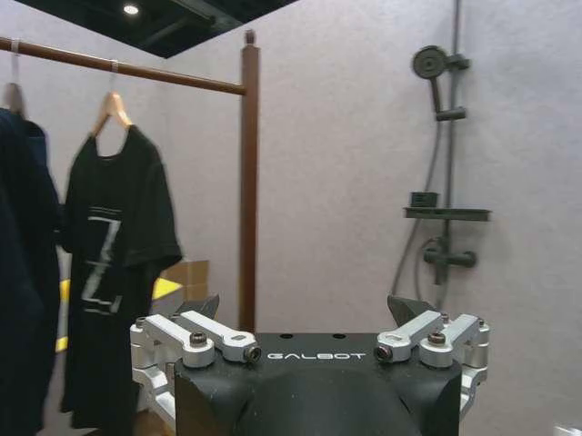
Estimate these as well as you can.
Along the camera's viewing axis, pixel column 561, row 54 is 1.221 metres out.
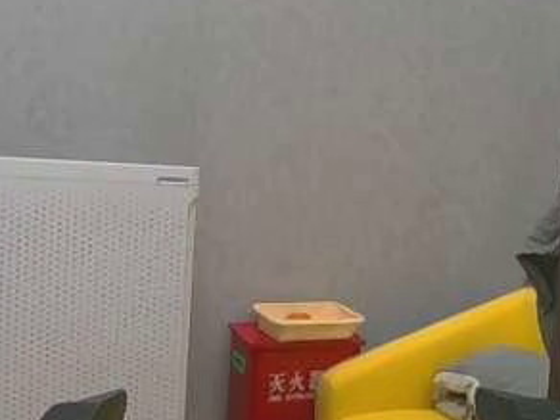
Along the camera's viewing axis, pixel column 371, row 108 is 2.358 metres out.
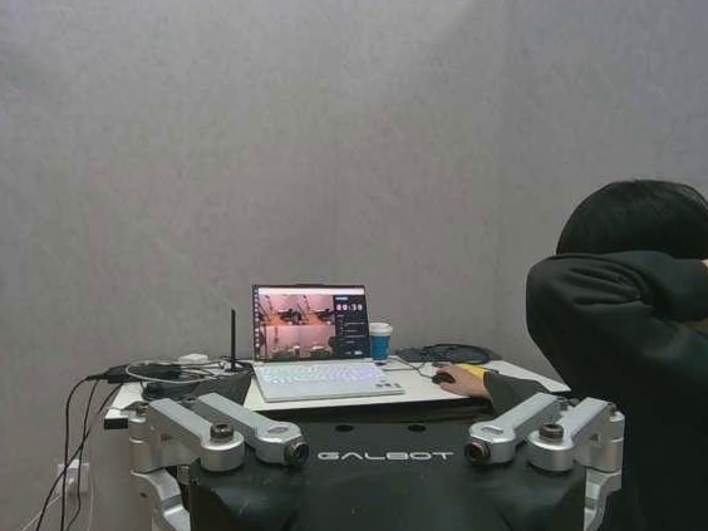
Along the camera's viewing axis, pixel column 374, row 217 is 1.692 metres out.
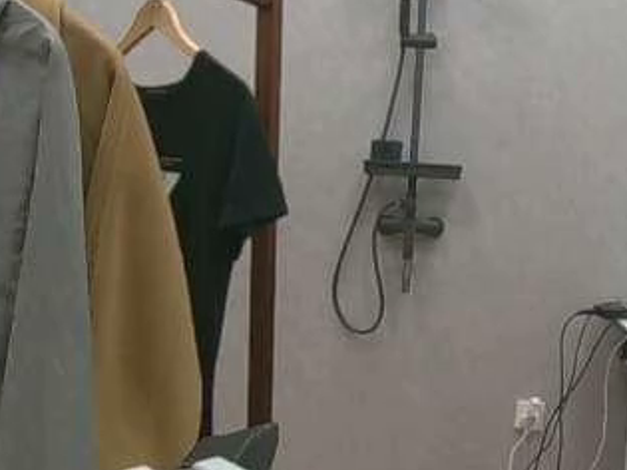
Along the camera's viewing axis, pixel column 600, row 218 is 2.214 metres out.
